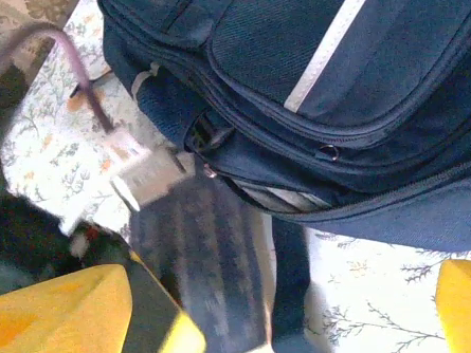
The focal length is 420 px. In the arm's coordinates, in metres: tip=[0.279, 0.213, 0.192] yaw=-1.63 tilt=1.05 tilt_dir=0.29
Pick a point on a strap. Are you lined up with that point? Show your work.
Strap: at (290, 284)
Where the gripper would land if lowered straight down: (444, 324)
Error right in the image ≈ -0.094 m
Error up in the image ≈ 0.028 m
Image right, in the arm's axes = (cos(yaw), sin(yaw)) = (cos(-1.63), sin(-1.63)) = (-0.059, -0.998)
Image up, in the arm's axes = (-sin(yaw), cos(yaw)) = (0.998, -0.059)
Move = error right × image right + error up × image up = -0.094 × (-0.059, -0.998) + 0.028 × (0.998, -0.059) = (0.033, 0.092) m
Goal = tip + move = (0.279, 0.213) + (0.033, 0.092) = (0.312, 0.305) m
Length of the move = √(0.033² + 0.092²) = 0.098 m
Lined up (within 0.02 m)? 0.098 ≥ 0.02, so no
